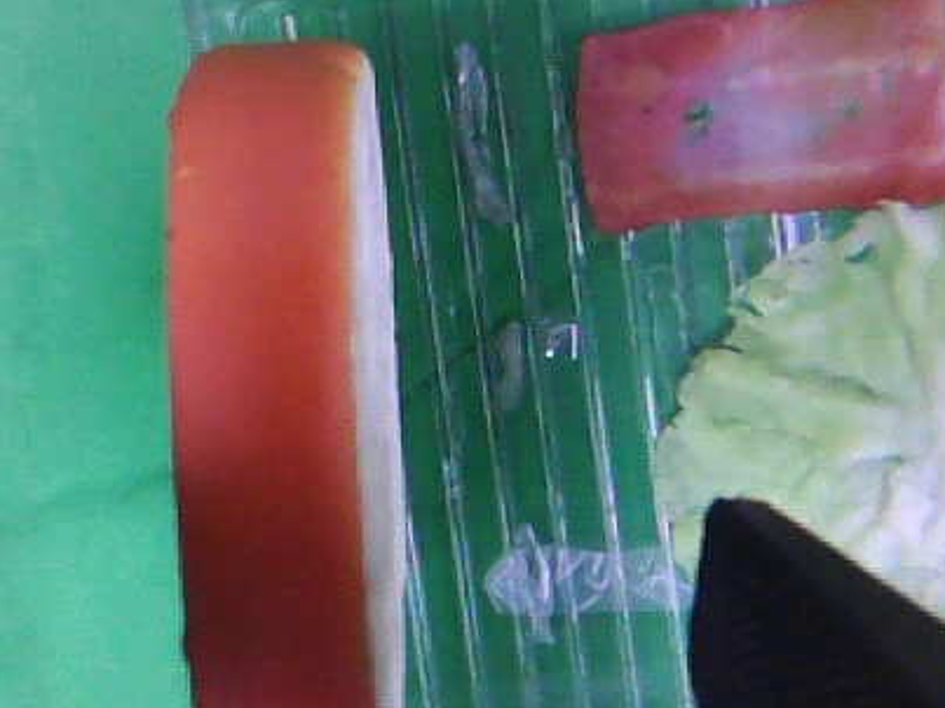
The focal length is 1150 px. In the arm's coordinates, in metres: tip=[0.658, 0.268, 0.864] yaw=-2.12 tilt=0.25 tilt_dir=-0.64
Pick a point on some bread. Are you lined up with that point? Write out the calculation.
Bread: pixel (282, 453)
Spot straight below the gripper: (332, 588)
Gap right in the picture ≈ -0.005 m
Gap up in the picture ≈ 0.016 m
Picture right, in the arm's axes = (cos(yaw), sin(yaw)) = (cos(-2.12), sin(-2.12)) = (-0.522, -0.853)
Picture up, in the arm's axes = (-sin(yaw), cos(yaw)) = (0.853, -0.522)
Move = gap right × picture right + gap up × picture up = -0.005 × (-0.522, -0.853) + 0.016 × (0.853, -0.522) = (0.016, -0.004) m
Goal = tip + move = (0.658, 0.268) + (0.016, -0.004) = (0.674, 0.264) m
Distance to move = √(0.016² + (-0.004)²) = 0.016 m
Lined up (within 0.02 m)? 0.016 < 0.02, so yes
